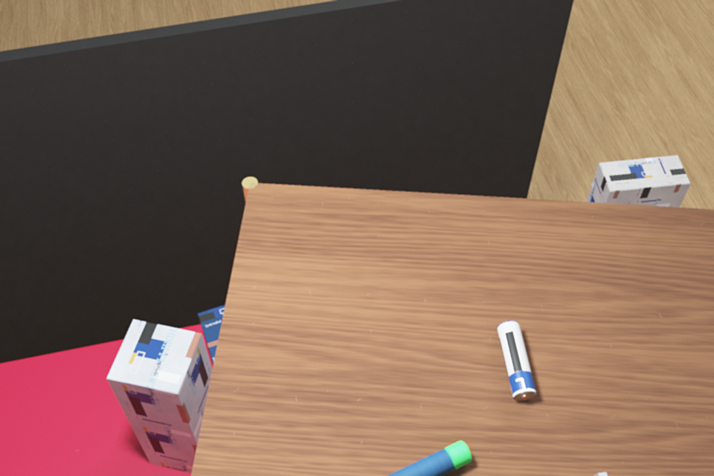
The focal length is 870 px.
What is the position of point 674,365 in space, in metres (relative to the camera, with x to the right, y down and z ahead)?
(0.202, 0.081, 0.553)

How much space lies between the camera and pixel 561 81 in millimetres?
2469

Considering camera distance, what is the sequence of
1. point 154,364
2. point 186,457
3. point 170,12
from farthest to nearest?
point 170,12 → point 186,457 → point 154,364

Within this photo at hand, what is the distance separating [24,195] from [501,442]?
3.172ft

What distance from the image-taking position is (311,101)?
1.25 metres

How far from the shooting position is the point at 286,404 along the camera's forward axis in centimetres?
53.9

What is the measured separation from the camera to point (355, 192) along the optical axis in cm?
64.0

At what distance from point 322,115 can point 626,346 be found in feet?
2.62

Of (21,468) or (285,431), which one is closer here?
(285,431)

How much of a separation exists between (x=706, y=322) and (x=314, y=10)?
0.72 meters

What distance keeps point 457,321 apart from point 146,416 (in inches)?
14.59

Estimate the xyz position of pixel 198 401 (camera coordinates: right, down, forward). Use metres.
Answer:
(-0.149, 0.154, 0.816)

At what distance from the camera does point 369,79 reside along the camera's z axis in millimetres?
1247

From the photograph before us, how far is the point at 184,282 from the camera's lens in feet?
5.04

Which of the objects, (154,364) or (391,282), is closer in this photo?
(391,282)

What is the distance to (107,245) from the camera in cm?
140.9

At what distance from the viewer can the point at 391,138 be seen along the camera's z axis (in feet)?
4.46
